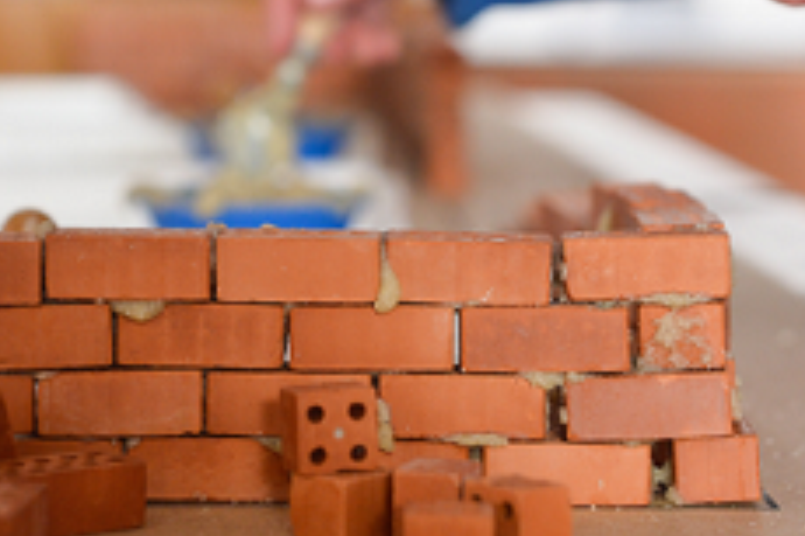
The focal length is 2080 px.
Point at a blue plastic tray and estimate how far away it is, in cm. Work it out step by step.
Location: (253, 215)
Endpoints: (148, 211), (351, 215)
Apparent span = sqrt((351 - 148)**2 + (215 - 211)**2) = 203 px
Real span ~ 5.5 cm
Depth = focal length * real span / apparent span = 2080 * 5.5 / 203 = 56.4 cm
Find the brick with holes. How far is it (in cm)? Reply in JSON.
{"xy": [530, 523], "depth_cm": 36.4}
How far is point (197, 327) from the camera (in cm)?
39.5
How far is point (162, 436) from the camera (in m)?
0.40
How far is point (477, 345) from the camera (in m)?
0.40
